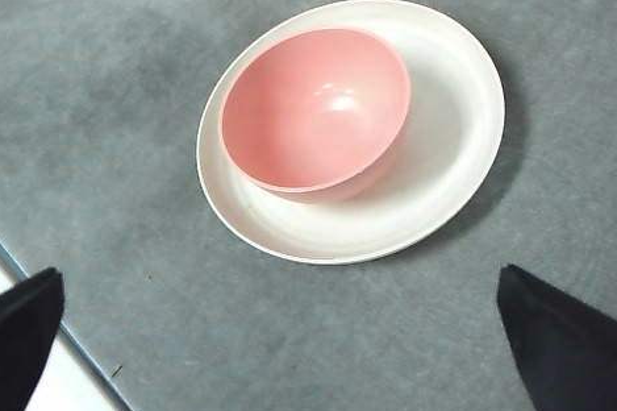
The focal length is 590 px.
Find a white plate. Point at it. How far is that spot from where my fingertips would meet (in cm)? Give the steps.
Where the fingertips would meet: pixel (284, 285), depth: about 12.3 cm
White plate: pixel (455, 121), depth: about 37.5 cm
Ahead = object depth - fingertip depth = 37.5 - 12.3 = 25.2 cm
Right of the fingertips: about 11.0 cm
Down from the fingertips: about -4.3 cm
Straight-line distance = sqrt(ahead^2 + right^2 + down^2) = sqrt(25.2^2 + 11.0^2 + (-4.3)^2) = 27.8 cm
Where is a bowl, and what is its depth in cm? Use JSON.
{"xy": [315, 111], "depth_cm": 40.8}
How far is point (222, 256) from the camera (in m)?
0.389
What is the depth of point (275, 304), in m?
0.359
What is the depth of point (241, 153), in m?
0.369
